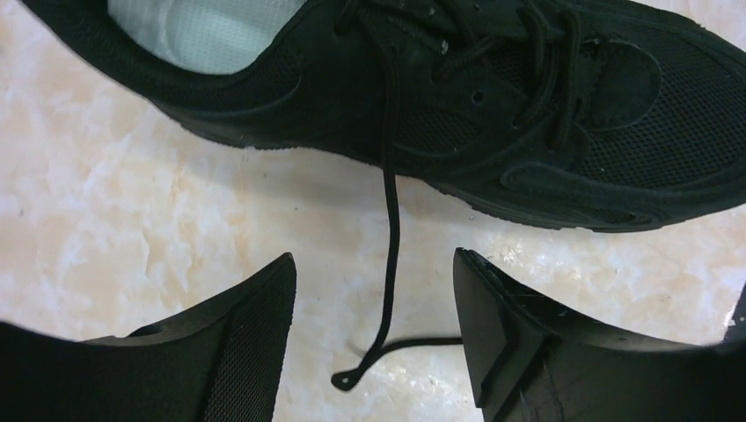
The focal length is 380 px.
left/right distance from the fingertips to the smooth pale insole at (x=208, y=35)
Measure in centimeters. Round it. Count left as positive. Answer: +7
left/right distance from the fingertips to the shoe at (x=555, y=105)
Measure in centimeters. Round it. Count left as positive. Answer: -6
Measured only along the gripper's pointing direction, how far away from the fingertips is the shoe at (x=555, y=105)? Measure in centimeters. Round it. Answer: 2
